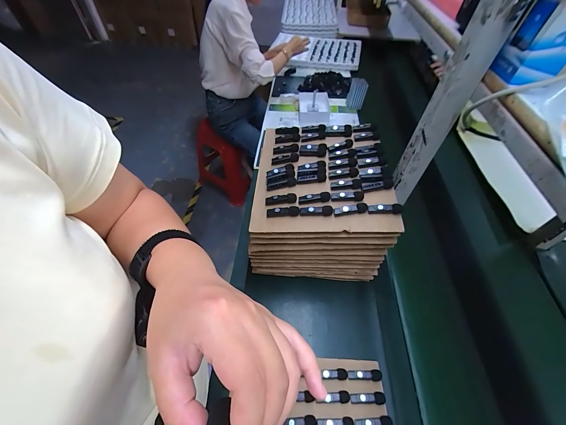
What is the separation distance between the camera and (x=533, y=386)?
22.05 inches

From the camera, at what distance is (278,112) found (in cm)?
114.0

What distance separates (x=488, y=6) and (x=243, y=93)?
1.041 meters

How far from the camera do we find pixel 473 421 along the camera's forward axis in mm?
590

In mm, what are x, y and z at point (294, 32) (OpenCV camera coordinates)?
(72, -1122, 1612)

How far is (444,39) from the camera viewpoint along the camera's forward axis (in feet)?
1.684

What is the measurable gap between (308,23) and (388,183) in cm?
152.2

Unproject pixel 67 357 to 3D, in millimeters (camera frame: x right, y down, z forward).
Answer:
(-140, 94, 167)

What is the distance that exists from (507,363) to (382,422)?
35.4 centimetres

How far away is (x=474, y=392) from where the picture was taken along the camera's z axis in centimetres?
60.3

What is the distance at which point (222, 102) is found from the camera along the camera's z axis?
4.094 ft

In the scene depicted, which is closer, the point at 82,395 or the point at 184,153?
the point at 82,395

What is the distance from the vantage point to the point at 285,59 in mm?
1147

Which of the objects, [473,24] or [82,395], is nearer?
[82,395]

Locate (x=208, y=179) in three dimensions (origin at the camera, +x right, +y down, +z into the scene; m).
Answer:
(-0.507, -0.224, 1.756)

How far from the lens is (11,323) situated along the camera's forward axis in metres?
0.146

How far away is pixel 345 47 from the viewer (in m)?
1.406

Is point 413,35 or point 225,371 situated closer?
point 225,371

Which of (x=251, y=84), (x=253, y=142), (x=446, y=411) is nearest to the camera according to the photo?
(x=446, y=411)

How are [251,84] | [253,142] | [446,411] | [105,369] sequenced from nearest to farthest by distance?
[105,369] < [446,411] < [251,84] < [253,142]

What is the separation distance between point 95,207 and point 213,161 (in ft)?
5.684

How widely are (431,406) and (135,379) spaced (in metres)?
0.715

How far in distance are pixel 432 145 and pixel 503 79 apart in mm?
132
